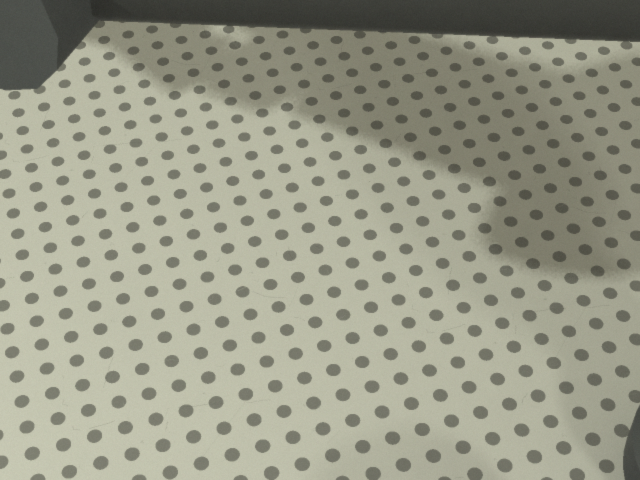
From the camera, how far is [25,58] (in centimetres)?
45.0

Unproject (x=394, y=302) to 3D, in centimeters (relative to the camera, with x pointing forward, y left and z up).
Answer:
(72.2, -4.2, -3.6)

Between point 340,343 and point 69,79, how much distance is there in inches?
10.79

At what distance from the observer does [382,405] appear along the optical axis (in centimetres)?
68.0

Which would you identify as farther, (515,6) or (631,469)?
(631,469)

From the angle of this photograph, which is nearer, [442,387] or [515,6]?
[515,6]

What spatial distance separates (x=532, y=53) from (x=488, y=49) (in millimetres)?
29

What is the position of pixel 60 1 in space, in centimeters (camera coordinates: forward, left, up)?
(43.0, 8.8, 8.1)

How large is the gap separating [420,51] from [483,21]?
0.44 metres

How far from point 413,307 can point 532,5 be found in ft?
1.11

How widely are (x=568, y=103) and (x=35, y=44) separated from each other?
0.46m

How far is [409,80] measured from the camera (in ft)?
2.73

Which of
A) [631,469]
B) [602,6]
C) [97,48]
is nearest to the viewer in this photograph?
[602,6]

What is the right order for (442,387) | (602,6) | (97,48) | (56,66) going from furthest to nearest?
(97,48), (442,387), (56,66), (602,6)

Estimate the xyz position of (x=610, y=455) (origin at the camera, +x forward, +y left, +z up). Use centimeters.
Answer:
(66.0, -15.1, -11.2)

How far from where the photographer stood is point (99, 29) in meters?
0.87

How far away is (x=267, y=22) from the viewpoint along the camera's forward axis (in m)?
0.44

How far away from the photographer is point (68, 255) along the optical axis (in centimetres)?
74.6

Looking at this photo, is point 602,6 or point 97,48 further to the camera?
point 97,48

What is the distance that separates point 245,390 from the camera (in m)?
0.69

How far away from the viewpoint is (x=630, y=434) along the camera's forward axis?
639mm

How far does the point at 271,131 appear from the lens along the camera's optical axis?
80.5 cm

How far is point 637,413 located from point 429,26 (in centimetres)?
29.7
